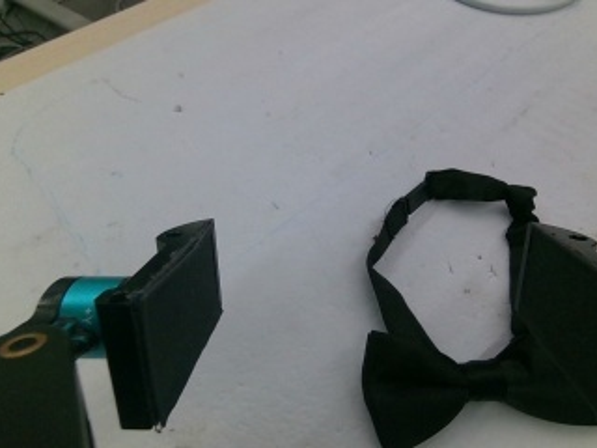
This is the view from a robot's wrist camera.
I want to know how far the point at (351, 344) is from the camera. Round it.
18 centimeters

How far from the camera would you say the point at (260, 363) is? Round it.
18 centimeters

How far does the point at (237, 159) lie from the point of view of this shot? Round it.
24 centimeters

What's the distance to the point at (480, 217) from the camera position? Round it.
21 centimeters

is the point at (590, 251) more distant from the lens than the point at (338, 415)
no

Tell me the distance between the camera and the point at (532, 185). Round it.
22 centimeters

